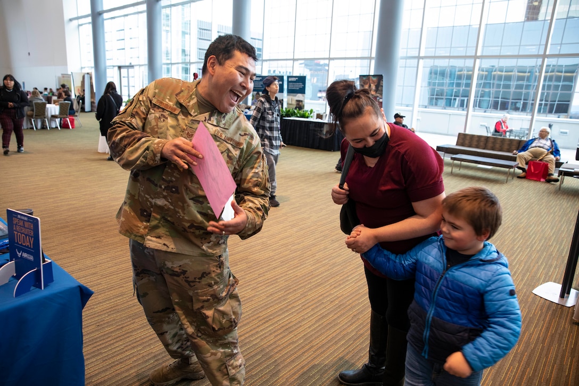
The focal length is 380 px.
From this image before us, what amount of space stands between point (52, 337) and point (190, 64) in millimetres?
16892

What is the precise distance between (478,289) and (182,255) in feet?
3.39

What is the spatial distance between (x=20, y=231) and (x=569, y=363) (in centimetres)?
289

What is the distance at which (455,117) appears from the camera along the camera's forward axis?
1064 cm

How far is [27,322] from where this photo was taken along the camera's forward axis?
1.23 meters

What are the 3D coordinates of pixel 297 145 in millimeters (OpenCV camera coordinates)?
(238, -1364, 10984)

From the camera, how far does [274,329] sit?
2447mm

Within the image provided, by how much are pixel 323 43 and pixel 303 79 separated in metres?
2.08

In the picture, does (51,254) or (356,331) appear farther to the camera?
(51,254)

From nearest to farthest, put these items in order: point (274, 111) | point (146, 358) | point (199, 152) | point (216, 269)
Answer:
point (199, 152), point (216, 269), point (146, 358), point (274, 111)

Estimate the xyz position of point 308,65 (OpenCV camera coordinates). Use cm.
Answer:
(66, -432, 1296)

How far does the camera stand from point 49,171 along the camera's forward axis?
6480 millimetres

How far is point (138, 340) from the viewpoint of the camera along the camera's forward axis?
2.25 metres

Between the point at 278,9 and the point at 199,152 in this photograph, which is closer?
the point at 199,152

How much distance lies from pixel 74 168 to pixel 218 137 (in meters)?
6.51

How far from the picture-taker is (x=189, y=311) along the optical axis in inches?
60.3

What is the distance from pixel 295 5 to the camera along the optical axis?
13.1 m

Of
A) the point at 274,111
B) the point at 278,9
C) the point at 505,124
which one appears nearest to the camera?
the point at 274,111

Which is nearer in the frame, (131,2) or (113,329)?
(113,329)

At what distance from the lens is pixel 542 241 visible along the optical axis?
13.9 ft

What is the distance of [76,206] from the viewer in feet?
15.4

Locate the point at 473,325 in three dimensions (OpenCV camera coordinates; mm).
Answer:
(608, 437, 1258)

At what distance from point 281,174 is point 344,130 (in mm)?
5752
